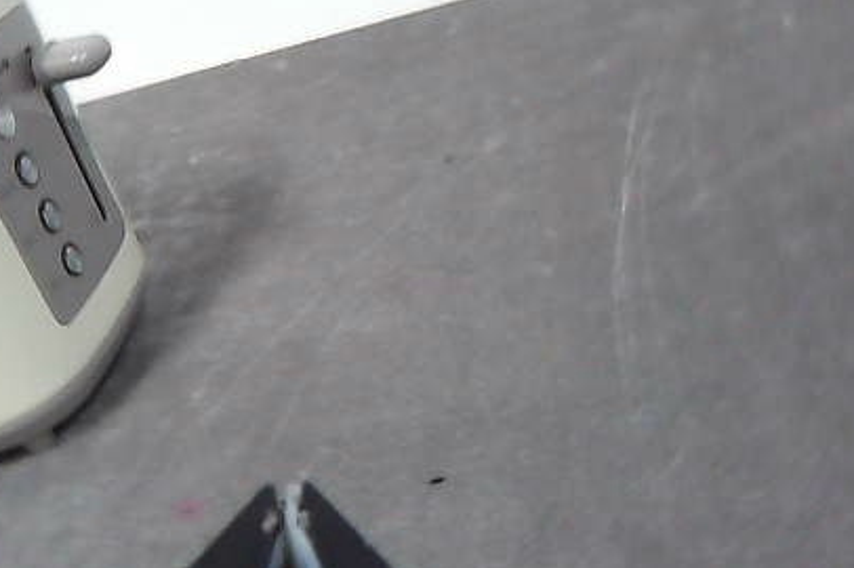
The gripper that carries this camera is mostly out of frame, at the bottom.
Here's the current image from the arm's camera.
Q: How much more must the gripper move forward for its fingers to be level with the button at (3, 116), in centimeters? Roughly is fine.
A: 26 centimeters
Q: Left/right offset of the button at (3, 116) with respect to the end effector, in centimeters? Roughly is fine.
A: Left by 11 centimeters
